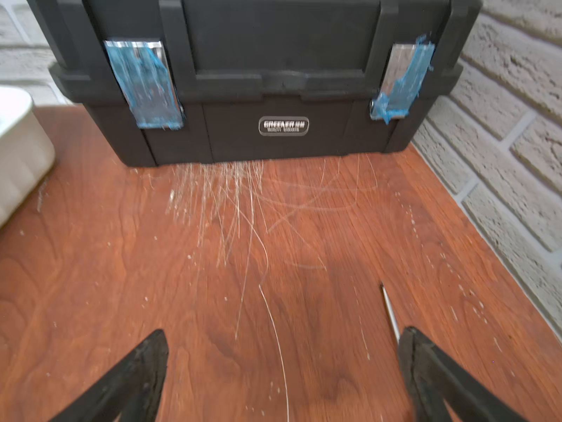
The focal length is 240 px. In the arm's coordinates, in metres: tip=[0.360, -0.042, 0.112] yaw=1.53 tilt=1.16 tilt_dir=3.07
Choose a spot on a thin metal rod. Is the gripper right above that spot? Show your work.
Thin metal rod: at (389, 310)
Going straight down, the gripper lands at: (275, 377)
Error right in the image ≈ 0.098 m
Error up in the image ≈ 0.048 m
Image right, in the arm's axes = (cos(yaw), sin(yaw)) = (cos(1.53), sin(1.53)) = (0.041, 0.999)
Image up, in the arm's axes = (-sin(yaw), cos(yaw)) = (-0.999, 0.041)
Move = error right × image right + error up × image up = 0.098 × (0.041, 0.999) + 0.048 × (-0.999, 0.041) = (-0.044, 0.100) m
New position = tip + move = (0.360, -0.042) + (-0.044, 0.100) = (0.316, 0.058) m
Length of the move = √((-0.044)² + 0.100²) = 0.109 m
Lined up (within 0.02 m)? 0.109 ≥ 0.02, so no
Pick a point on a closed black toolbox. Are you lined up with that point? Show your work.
Closed black toolbox: at (270, 74)
Going straight down, the gripper lands at: (275, 377)
Error right in the image ≈ -0.018 m
Error up in the image ≈ 0.209 m
Image right, in the arm's axes = (cos(yaw), sin(yaw)) = (cos(1.53), sin(1.53)) = (0.041, 0.999)
Image up, in the arm's axes = (-sin(yaw), cos(yaw)) = (-0.999, 0.041)
Move = error right × image right + error up × image up = -0.018 × (0.041, 0.999) + 0.209 × (-0.999, 0.041) = (-0.210, -0.009) m
New position = tip + move = (0.360, -0.042) + (-0.210, -0.009) = (0.150, -0.051) m
Length of the move = √((-0.210)² + (-0.009)²) = 0.210 m
Lined up (within 0.02 m)? 0.210 ≥ 0.02, so no
